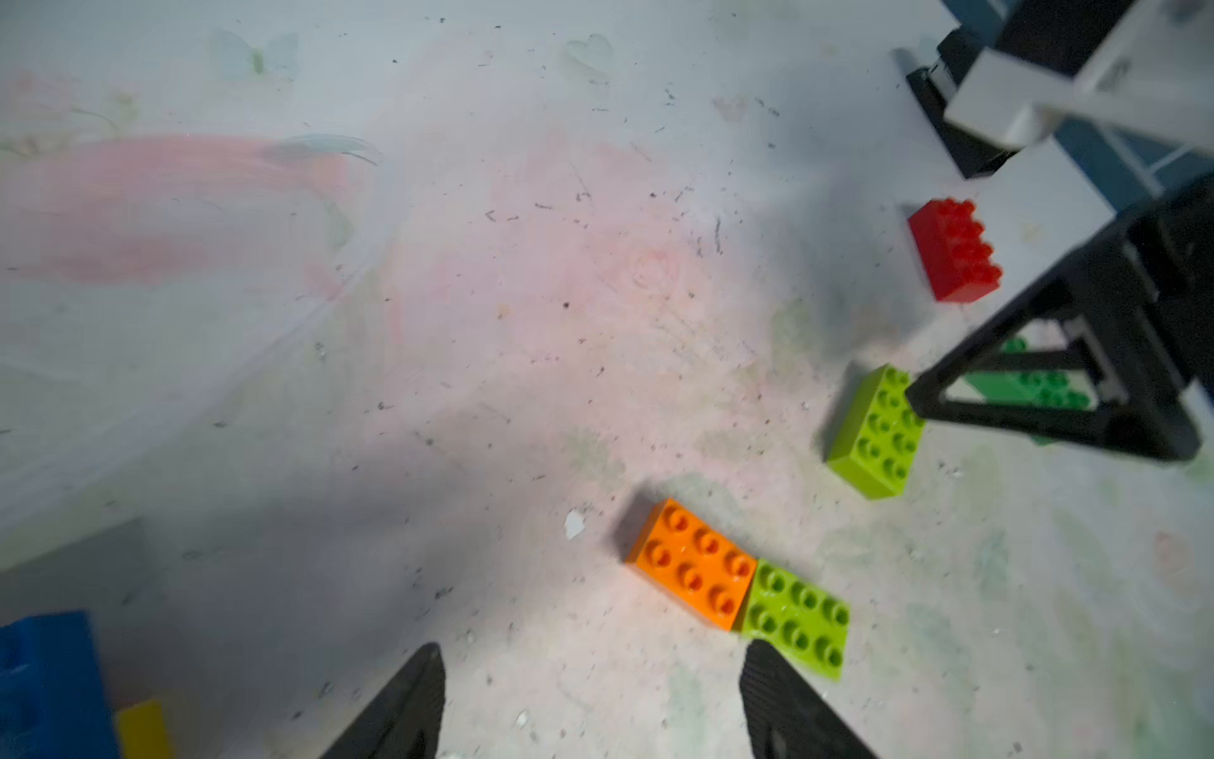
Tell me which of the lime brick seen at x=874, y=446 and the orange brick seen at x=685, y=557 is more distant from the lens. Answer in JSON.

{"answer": "lime brick"}

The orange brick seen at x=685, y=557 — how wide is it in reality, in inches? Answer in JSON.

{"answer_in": 1.2}

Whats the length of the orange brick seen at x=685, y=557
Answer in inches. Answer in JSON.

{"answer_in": 2.0}

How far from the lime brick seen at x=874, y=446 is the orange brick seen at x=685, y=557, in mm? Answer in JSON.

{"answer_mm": 116}

